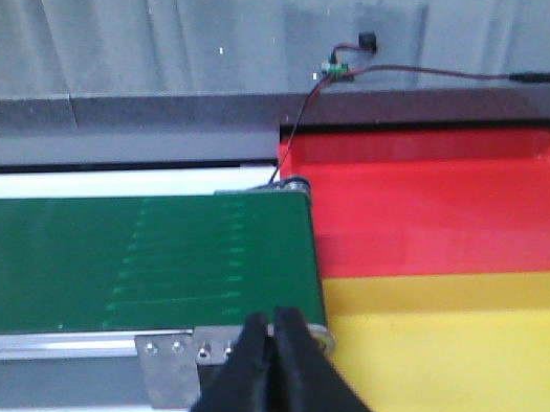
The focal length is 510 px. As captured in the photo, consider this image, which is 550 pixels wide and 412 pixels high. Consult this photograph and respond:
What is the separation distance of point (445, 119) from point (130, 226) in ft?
1.187

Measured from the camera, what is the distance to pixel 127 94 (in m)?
0.544

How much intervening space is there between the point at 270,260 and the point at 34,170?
392 millimetres

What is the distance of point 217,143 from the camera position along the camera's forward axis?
0.596 meters

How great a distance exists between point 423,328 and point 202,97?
320mm

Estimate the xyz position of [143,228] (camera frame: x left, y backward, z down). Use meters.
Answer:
(0.098, -0.382, 0.017)

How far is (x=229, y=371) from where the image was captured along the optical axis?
0.086 m

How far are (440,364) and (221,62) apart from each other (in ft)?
1.446

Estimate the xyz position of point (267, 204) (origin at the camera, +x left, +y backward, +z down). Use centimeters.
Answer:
(0.6, -40.6, -0.1)

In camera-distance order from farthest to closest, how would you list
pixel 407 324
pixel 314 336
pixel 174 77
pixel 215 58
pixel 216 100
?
pixel 215 58
pixel 174 77
pixel 216 100
pixel 407 324
pixel 314 336

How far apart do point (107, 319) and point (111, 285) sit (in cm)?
3.0

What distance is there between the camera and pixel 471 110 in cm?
55.8

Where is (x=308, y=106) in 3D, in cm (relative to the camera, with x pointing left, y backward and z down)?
(-3.6, -55.2, -10.7)

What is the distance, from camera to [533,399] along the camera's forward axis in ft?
1.091

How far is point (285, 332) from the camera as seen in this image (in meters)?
0.100

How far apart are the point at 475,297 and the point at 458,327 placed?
1.09 inches

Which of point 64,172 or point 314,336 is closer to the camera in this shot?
point 314,336

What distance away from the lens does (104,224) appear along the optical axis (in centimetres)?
38.7

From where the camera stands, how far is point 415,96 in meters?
0.548

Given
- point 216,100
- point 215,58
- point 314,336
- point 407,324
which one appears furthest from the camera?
point 215,58

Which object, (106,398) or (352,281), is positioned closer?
(106,398)

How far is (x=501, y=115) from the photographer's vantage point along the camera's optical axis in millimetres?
562

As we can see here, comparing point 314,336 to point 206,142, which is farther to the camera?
point 206,142
